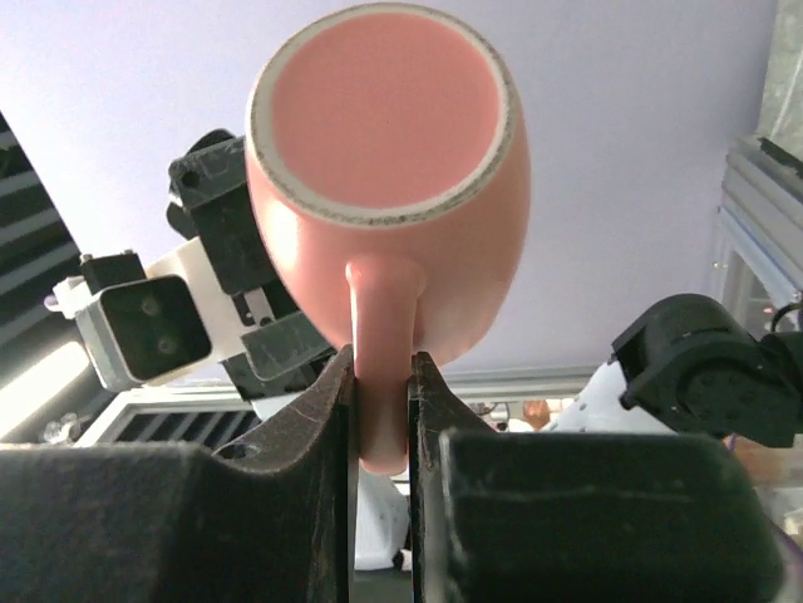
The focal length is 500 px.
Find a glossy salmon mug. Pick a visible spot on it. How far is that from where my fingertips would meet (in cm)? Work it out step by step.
Where the fingertips would meet: pixel (400, 353), depth ~ 14.9 cm
Glossy salmon mug: pixel (389, 157), depth ~ 10.0 cm
Forward = object depth - fingertip depth = 10.0 - 14.9 = -4.9 cm
Right of the fingertips ~ -0.1 cm
Down from the fingertips ~ -4.5 cm
Straight-line distance = sqrt(forward**2 + right**2 + down**2) = sqrt((-4.9)**2 + (-0.1)**2 + (-4.5)**2) = 6.7 cm
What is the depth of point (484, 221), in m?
0.104
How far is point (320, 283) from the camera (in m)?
0.114
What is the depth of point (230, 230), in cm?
21.3
